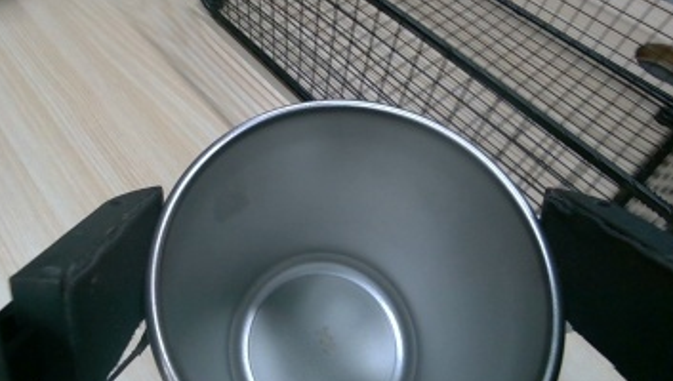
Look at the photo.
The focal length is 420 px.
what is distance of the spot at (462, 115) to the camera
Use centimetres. 28.4 centimeters.
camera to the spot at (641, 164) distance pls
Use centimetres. 27.4 centimeters.
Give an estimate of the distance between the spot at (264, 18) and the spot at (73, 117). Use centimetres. 15.6 centimeters.
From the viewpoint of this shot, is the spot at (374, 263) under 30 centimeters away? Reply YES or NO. YES.
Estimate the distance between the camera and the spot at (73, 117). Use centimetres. 25.4 centimeters.
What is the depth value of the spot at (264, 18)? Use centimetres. 31.7 centimeters.
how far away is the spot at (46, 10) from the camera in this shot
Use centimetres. 30.3 centimeters.
